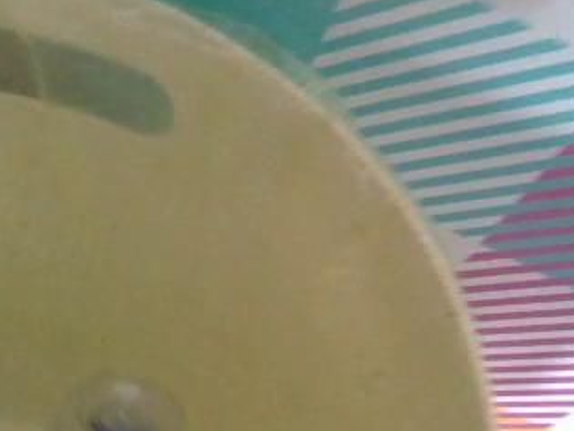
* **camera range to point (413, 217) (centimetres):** 20.0
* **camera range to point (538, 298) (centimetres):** 28.5
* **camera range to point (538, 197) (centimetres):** 25.3
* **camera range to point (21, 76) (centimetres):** 24.2
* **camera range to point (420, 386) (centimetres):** 19.2
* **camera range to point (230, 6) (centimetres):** 24.0
